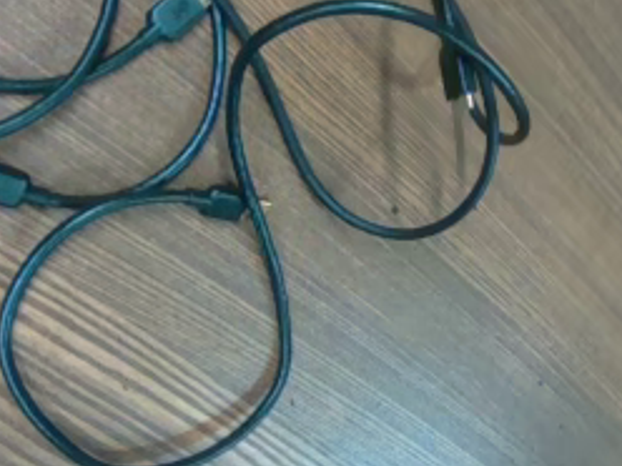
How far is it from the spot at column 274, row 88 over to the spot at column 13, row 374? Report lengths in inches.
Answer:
6.4 inches
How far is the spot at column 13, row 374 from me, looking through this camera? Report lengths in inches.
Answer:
12.9 inches
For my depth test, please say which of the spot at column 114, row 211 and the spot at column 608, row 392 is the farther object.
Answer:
The spot at column 608, row 392
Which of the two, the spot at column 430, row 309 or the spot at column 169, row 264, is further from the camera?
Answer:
The spot at column 430, row 309
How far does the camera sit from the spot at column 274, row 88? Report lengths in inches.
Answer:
14.7 inches
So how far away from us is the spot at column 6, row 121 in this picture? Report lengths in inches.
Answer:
12.3 inches
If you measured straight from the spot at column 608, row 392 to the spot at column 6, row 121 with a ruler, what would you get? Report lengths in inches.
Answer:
15.5 inches
